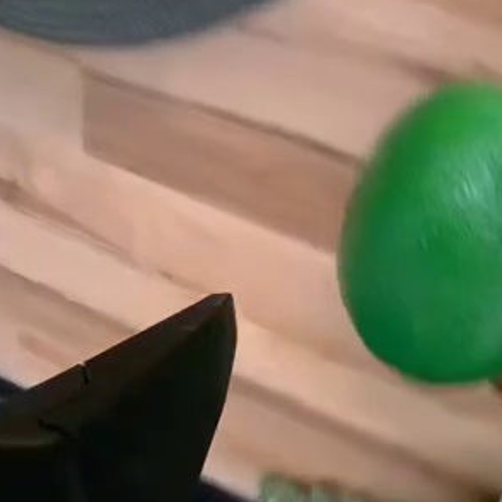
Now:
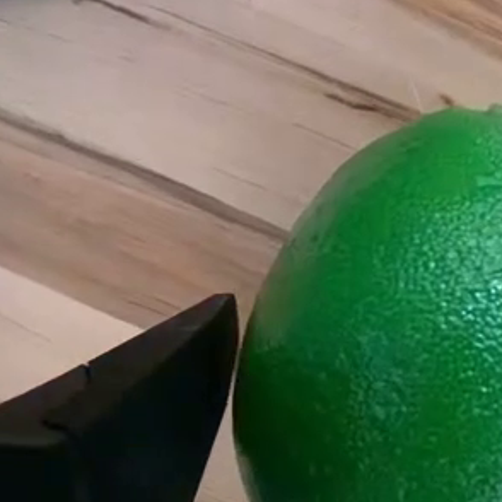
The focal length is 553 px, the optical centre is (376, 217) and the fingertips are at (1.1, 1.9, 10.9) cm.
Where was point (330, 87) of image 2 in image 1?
[401, 66]
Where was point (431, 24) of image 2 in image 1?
[462, 15]
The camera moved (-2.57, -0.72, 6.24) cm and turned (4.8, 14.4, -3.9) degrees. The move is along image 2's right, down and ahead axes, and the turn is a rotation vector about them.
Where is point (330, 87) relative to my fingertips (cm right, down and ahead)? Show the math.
In image 1: (401, 66)
Lens distortion: small
With the camera's turn undone = (401, 66) rotated by (-4.8, -14.4, 3.9) degrees = (270, 110)
Shift in x = 270 - 330 = -60 px
Pixels from centre = 270 - 376 = -106 px
Depth = (focal length * move right - pixels from centre * move ahead) / shift = (553 * (-2.57) - (-106) * 6.24) / (-60) = (-1421.21 - (-661.44)) / (-60) = -759.77 / (-60) = 12.7 cm
Right of the camera = (x - centre x) * depth / focal length = (330 - 376) * 12.7 / 553 = -1.1 cm
Down from the camera = (y - centre y) * depth / focal length = (87 - 217) * 12.7 / 553 = -3.0 cm
Offset = (right, down, depth) - fingertips = (-1.1, -3.0, 12.7) - (1.1, 1.9, 10.9) = (-2.2, -4.9, 1.8) cm
Between the fingers? no
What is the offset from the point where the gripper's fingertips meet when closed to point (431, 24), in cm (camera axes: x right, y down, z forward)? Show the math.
In image 1: (462, 15)
Lens distortion: small
With the camera's turn undone = (462, 15) rotated by (-4.8, -14.4, 3.9) degrees = (333, 69)
Shift in x = 333 - 431 = -98 px
Pixels from centre = 333 - 376 = -43 px
Depth = (focal length * move right - pixels from centre * move ahead) / shift = (553 * (-2.57) - (-43) * 6.24) / (-98) = (-1421.21 - (-268.32)) / (-98) = -1152.89 / (-98) = 11.8 cm
Right of the camera = (x - centre x) * depth / focal length = (431 - 376) * 11.8 / 553 = 1.2 cm
Down from the camera = (y - centre y) * depth / focal length = (24 - 217) * 11.8 / 553 = -4.1 cm
Offset = (right, down, depth) - fingertips = (1.2, -4.1, 11.8) - (1.1, 1.9, 10.9) = (0.1, -6.0, 0.9) cm
Between the fingers? no
